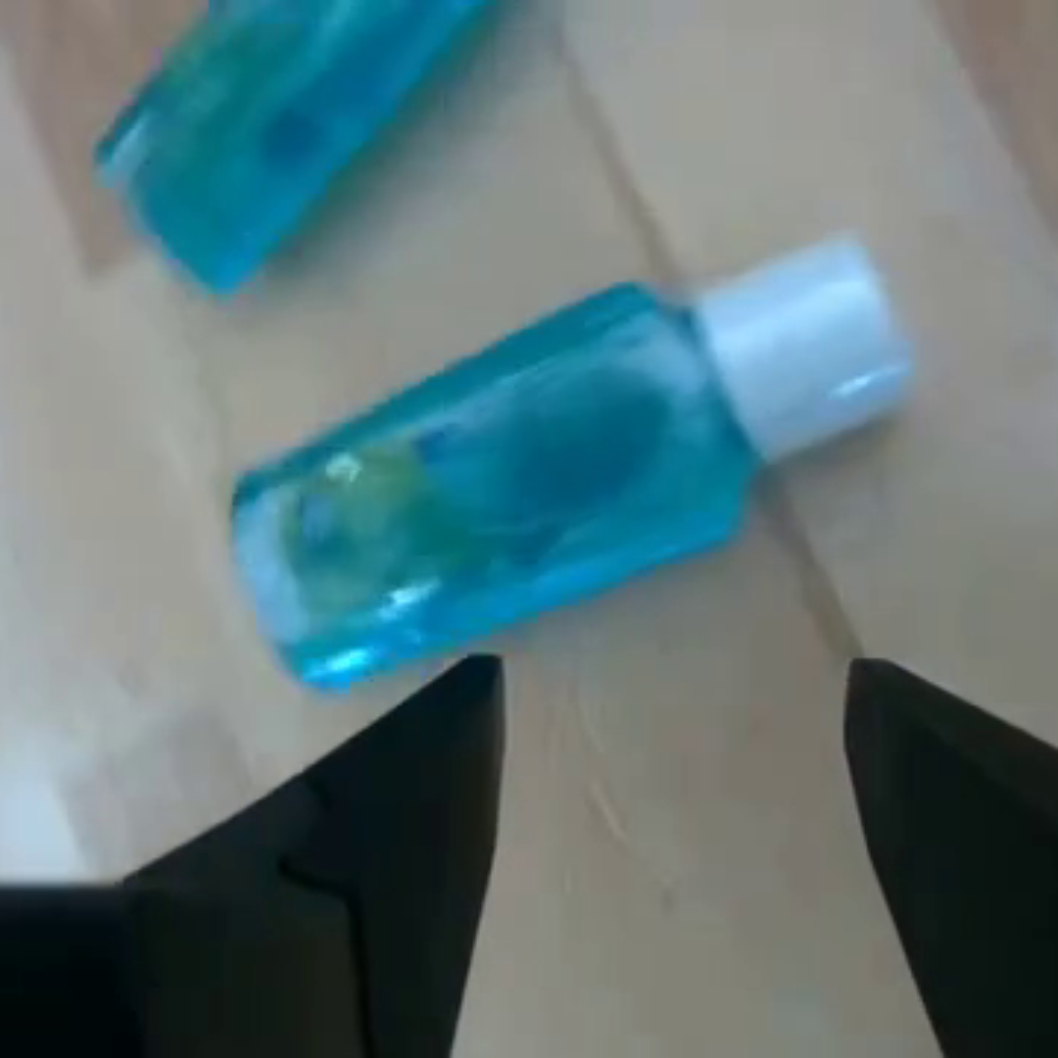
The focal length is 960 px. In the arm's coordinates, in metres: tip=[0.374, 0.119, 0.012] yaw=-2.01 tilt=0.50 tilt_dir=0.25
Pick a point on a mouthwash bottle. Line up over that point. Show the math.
Mouthwash bottle: pixel (548, 471)
Where the gripper would land: (713, 675)
Error right in the image ≈ -0.016 m
Error up in the image ≈ 0.027 m
Image right, in the arm's axes = (cos(yaw), sin(yaw)) = (cos(-2.01), sin(-2.01)) = (-0.425, -0.905)
Image up, in the arm's axes = (-sin(yaw), cos(yaw)) = (0.905, -0.425)
Move = error right × image right + error up × image up = -0.016 × (-0.425, -0.905) + 0.027 × (0.905, -0.425) = (0.031, 0.003) m
Target = tip + move = (0.374, 0.119) + (0.031, 0.003) = (0.405, 0.122) m
Distance to move = √(0.031² + 0.003²) = 0.031 m
Lined up to begin with (within 0.02 m)? 0.031 ≥ 0.02, so no
